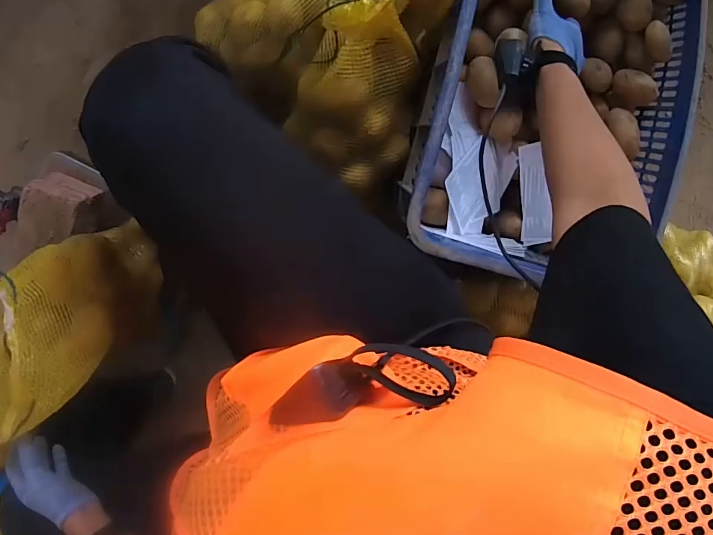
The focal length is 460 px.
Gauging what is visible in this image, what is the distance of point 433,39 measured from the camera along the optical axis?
1.777ft

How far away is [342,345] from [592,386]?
0.22m

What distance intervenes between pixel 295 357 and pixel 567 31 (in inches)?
19.25

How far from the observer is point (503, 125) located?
1.953 ft

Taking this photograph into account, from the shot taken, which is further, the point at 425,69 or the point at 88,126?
the point at 425,69

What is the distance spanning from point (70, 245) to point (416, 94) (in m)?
0.47

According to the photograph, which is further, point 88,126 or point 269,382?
point 269,382

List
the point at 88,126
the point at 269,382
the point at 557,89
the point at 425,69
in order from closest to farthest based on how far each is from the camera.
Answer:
1. the point at 88,126
2. the point at 269,382
3. the point at 557,89
4. the point at 425,69

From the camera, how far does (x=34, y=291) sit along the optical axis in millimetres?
374

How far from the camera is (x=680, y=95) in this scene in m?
0.48

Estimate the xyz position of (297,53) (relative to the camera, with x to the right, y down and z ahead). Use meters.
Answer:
(-0.074, -0.286, 0.567)

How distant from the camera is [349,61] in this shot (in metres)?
0.49

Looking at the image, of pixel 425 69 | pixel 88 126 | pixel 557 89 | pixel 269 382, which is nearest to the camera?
pixel 88 126

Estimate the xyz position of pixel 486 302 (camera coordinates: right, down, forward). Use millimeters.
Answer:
(207, 56, 714)

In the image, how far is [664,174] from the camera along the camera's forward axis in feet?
1.69

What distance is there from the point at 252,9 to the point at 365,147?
0.25 metres

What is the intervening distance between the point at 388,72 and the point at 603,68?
0.32m

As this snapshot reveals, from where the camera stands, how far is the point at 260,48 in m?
0.57

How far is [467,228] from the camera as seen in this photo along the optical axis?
58.4cm

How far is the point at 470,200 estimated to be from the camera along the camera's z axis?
1.898 feet

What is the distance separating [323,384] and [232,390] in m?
0.10

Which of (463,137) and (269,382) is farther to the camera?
(463,137)

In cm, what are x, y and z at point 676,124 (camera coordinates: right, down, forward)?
(44.1, -18.3, 49.2)
